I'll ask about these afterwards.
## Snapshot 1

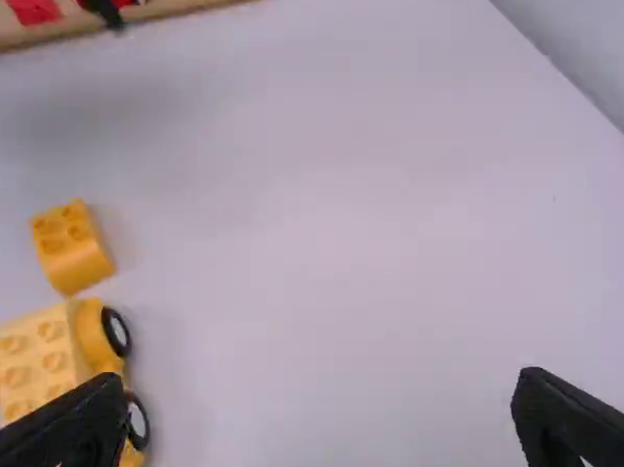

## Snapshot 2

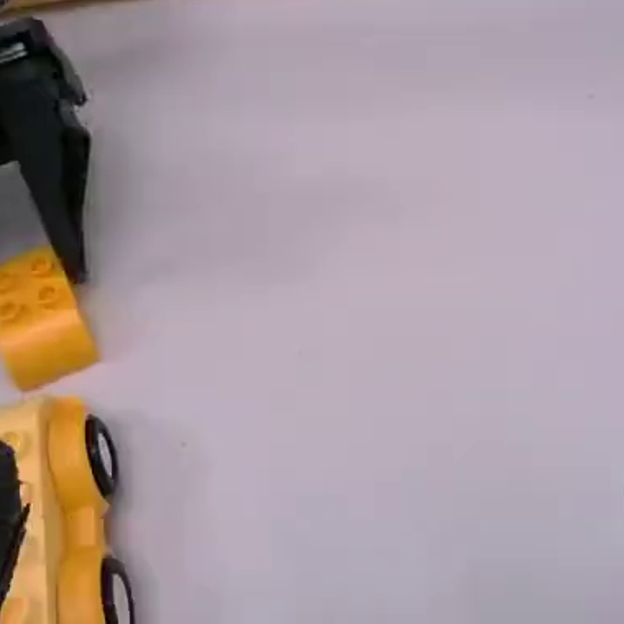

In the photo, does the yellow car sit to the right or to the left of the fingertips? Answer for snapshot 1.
left
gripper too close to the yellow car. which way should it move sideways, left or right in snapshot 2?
right
